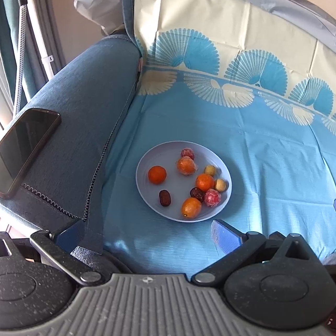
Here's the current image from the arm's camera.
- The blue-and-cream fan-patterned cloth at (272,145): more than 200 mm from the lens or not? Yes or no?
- Yes
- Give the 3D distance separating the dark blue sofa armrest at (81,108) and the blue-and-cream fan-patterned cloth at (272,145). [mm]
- About 497 mm
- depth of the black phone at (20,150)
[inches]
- About 8.5 in
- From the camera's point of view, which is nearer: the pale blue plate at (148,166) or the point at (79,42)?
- The pale blue plate at (148,166)
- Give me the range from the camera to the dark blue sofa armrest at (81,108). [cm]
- About 32.0 cm
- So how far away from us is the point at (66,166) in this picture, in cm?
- About 26.3 cm
